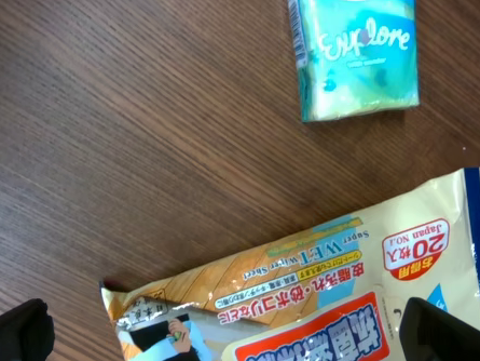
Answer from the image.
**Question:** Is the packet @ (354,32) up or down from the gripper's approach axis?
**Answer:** up

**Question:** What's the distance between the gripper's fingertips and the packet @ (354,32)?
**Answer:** 13.5 centimeters

